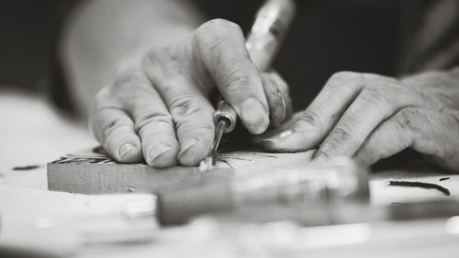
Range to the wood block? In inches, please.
15.2 inches
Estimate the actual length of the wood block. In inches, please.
5.1 inches
